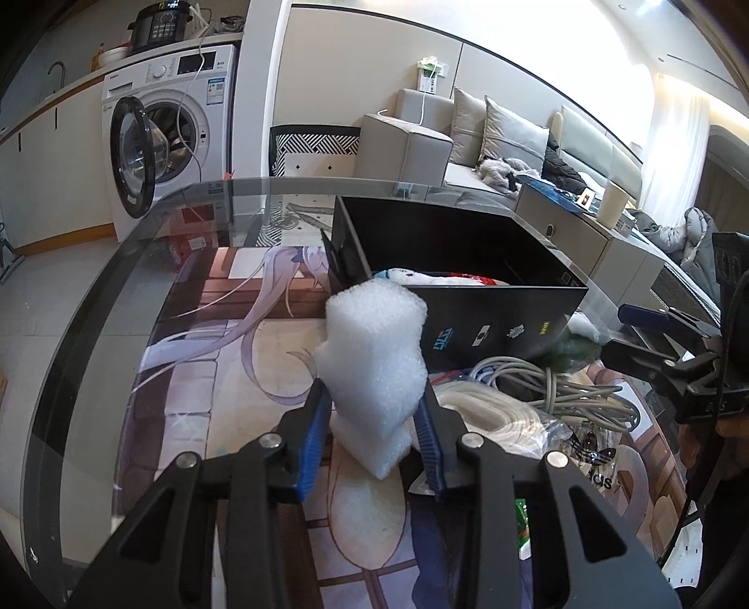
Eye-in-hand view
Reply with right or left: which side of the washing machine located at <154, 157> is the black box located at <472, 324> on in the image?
right
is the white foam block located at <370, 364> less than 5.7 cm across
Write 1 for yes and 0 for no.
1
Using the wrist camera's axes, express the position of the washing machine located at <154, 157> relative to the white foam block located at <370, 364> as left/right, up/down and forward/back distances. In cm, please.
left 65.6 cm / up 47.8 cm / forward 49.7 cm
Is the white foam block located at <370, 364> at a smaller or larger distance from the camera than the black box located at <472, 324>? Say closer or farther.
closer
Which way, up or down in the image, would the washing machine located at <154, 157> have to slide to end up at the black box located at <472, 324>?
down
